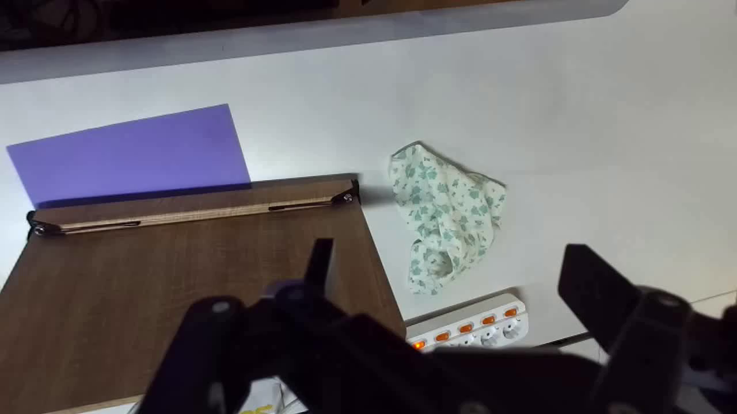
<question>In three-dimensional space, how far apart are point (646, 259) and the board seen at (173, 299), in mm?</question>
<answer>821 millimetres</answer>
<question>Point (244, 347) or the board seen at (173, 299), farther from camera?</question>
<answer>The board seen at (173, 299)</answer>
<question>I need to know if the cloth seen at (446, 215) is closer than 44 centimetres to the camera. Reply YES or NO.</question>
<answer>NO</answer>
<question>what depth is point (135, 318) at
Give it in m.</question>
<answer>0.422 metres</answer>
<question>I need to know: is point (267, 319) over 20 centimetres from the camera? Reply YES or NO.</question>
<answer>NO</answer>
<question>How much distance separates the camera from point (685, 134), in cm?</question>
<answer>74.2 centimetres</answer>
